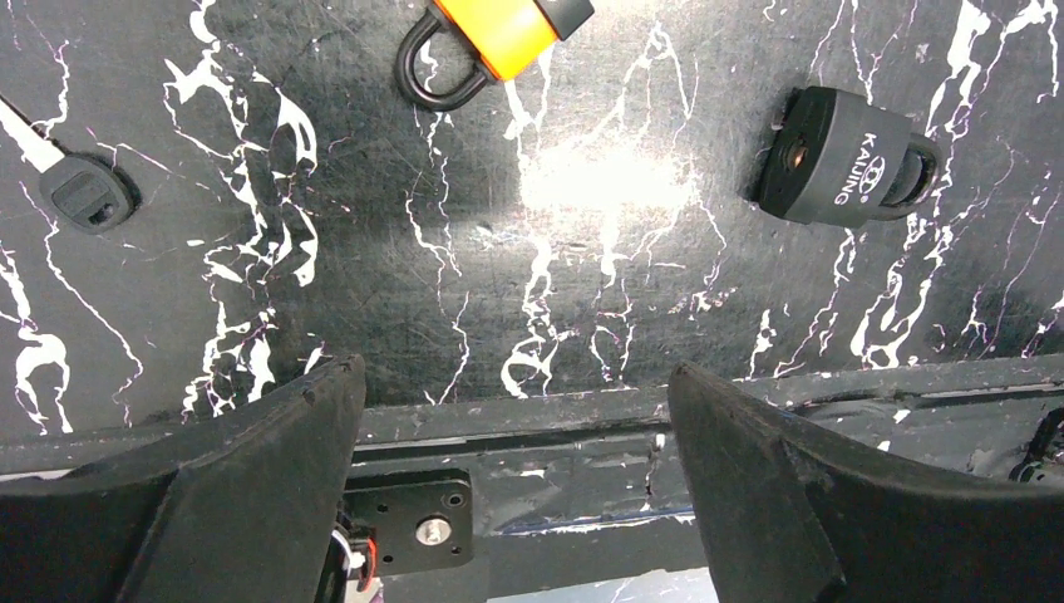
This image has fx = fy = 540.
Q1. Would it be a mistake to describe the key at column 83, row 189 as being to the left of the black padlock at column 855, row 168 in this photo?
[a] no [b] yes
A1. [a] no

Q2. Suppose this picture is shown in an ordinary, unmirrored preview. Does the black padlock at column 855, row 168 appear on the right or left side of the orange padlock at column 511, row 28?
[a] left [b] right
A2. [b] right

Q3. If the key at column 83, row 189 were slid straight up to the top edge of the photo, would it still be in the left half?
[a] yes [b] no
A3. [a] yes

